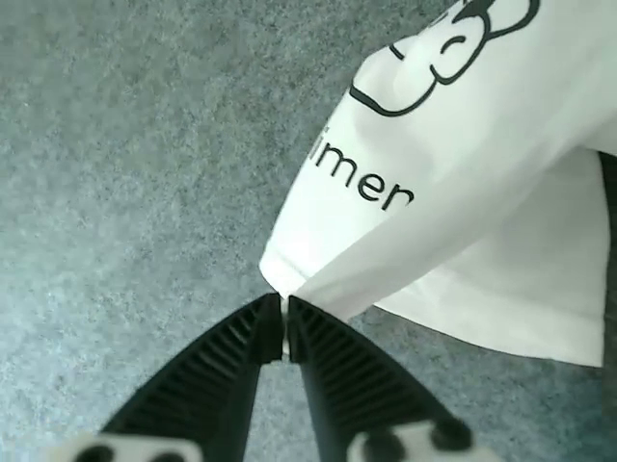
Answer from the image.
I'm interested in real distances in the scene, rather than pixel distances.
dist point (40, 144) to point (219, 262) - 20.5 centimeters.
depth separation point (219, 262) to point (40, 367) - 8.0 centimeters.
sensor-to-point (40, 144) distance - 35.1 centimeters.
